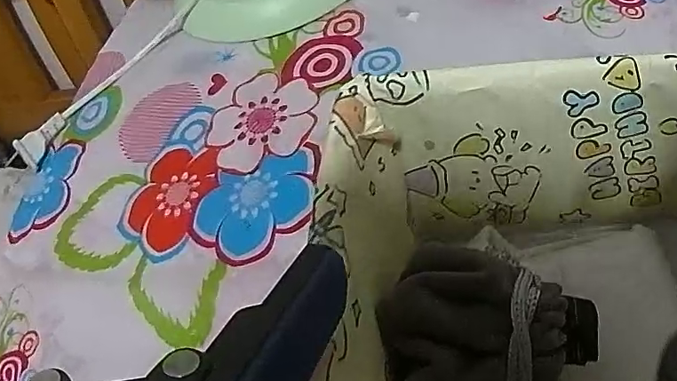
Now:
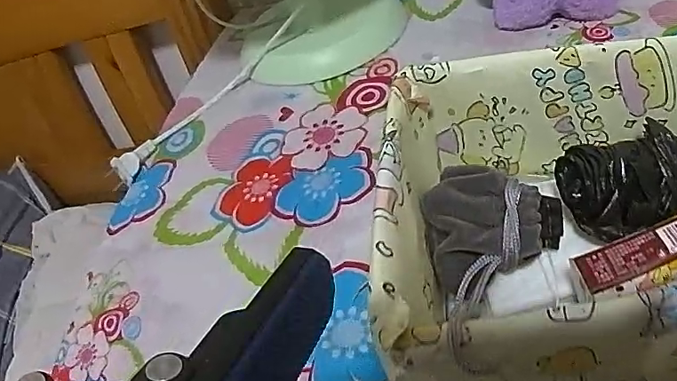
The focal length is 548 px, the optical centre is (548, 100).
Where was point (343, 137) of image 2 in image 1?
[285, 125]
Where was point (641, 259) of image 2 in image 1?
out of view
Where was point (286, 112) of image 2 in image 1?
[218, 81]
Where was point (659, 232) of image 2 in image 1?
out of view
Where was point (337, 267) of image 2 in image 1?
hidden
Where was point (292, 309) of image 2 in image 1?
on the gripper
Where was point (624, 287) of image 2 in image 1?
out of view
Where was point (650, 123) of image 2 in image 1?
out of view
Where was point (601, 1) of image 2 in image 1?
out of view
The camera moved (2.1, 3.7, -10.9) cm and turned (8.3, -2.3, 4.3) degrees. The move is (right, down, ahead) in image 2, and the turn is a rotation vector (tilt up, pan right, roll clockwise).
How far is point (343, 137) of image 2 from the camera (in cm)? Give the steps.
Same point in image 1: (285, 125)
Lens distortion: too large to triangulate
Depth by eye ≈ 38.9 cm
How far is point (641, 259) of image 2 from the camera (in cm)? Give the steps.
Same point in image 1: out of view, so can't triangulate
Depth by eye ≈ 22.2 cm
